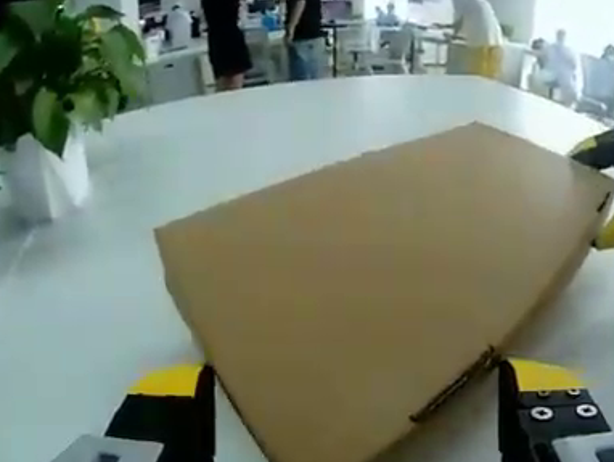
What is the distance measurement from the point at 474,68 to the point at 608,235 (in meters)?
3.42

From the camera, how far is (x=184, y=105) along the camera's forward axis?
0.83 meters

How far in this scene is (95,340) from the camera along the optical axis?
0.23 m

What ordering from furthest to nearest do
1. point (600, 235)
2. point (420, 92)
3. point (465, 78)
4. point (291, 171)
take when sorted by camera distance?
1. point (465, 78)
2. point (420, 92)
3. point (291, 171)
4. point (600, 235)

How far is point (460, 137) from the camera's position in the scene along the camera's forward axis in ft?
0.81

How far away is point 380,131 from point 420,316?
1.560 ft

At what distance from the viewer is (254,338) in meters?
0.11

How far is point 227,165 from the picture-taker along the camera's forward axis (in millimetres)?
465

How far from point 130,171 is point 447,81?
0.91 m

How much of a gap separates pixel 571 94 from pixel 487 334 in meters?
4.24

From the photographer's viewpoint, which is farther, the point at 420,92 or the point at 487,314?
the point at 420,92

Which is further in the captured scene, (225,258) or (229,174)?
(229,174)

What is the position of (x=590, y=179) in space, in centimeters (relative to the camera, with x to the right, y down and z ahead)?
(20.5, -3.6, 18.2)

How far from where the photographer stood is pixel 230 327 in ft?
0.38

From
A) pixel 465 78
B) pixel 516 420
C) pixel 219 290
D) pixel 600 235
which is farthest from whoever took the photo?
pixel 465 78

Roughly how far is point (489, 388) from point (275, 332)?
0.14 metres

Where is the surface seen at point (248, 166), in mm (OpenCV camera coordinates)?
(-81, -86, 454)

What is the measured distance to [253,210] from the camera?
0.18m

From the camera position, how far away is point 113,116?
46.2 centimetres

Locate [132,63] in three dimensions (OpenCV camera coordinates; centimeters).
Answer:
(-25.8, -23.0, 39.7)

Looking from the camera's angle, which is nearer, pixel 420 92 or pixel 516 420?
pixel 516 420

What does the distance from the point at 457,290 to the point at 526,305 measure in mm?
30

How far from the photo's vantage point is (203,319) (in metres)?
0.12
